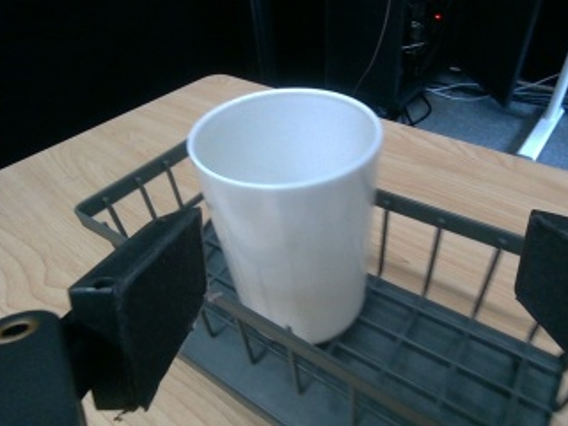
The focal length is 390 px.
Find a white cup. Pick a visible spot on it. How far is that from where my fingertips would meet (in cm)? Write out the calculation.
Where the fingertips would meet: at (352, 235), depth ~ 11.2 cm
White cup: at (284, 144), depth ~ 18.2 cm
Ahead = object depth - fingertip depth = 18.2 - 11.2 = 7.0 cm
Right of the fingertips ~ -2.6 cm
Down from the fingertips ~ -3.9 cm
Distance = sqrt(ahead**2 + right**2 + down**2) = sqrt(7.0**2 + (-2.6)**2 + (-3.9)**2) = 8.4 cm
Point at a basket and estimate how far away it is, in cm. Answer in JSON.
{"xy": [423, 366], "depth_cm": 19.2}
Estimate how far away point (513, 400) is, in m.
0.175
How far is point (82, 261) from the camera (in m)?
0.300
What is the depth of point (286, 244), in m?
0.135
